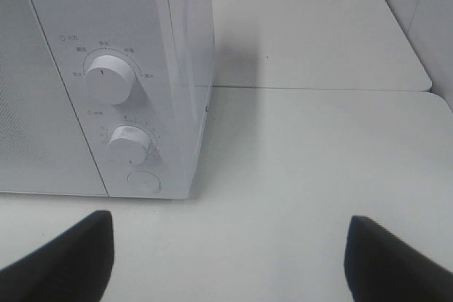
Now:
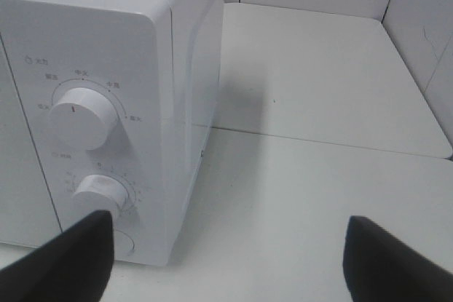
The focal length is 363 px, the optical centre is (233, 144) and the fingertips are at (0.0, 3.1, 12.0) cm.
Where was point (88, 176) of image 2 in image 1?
[118, 127]
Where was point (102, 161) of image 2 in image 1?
[127, 113]
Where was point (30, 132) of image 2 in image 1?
[69, 96]
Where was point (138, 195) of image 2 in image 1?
[159, 139]
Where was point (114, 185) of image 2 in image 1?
[139, 133]
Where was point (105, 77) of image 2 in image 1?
[122, 45]
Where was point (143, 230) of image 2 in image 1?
[166, 169]
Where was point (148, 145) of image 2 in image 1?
[161, 97]
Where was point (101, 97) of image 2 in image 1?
[121, 61]
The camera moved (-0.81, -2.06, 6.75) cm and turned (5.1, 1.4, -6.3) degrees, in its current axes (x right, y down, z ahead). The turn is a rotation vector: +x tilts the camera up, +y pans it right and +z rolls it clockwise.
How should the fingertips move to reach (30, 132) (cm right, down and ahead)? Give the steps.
Same point in image 1: (69, 96)
Lens distortion: small
Corrected for the turn = (69, 96) rotated by (-5.1, -1.4, 6.3) degrees = (64, 110)
Parallax in x = 64 - 30 = 34 px
Pixels from centre = 64 - 233 = -169 px
Depth = (focal length * move right - pixels from centre * move ahead) / parallax = (363 * (-0.81) - (-169) * 6.75) / 34 = (-294.03 - (-1140.75)) / 34 = 846.72 / 34 = 24.9 cm
Right of the camera: about -13.7 cm
Down from the camera: about -0.8 cm
From the fingertips = (right, down, depth) - fingertips = (-13.7, -0.8, 24.9) - (0.0, 3.1, 12.0) = (-13.7, -3.9, 12.9) cm
Between the fingers? no
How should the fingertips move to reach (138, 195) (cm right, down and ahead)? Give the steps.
Same point in image 1: (159, 139)
Lens distortion: small
Corrected for the turn = (159, 139) rotated by (-5.1, -1.4, 6.3) degrees = (149, 163)
Parallax in y = 163 - 195 = -32 px
Pixels from centre = 163 - 144 = 19 px
Depth = (focal length * move down - pixels from centre * move ahead) / parallax = (363 * (-2.06) - 19 * 6.75) / (-32) = (-747.78 - 128.25) / (-32) = -876.03 / (-32) = 27.4 cm
Right of the camera = (x - centre x) * depth / focal length = (138 - 233) * 27.4 / 363 = -7.2 cm
Down from the camera = (y - centre y) * depth / focal length = (195 - 144) * 27.4 / 363 = 3.8 cm
From the fingertips = (right, down, depth) - fingertips = (-7.2, 3.8, 27.4) - (0.0, 3.1, 12.0) = (-7.2, 0.7, 15.4) cm
Between the fingers? no
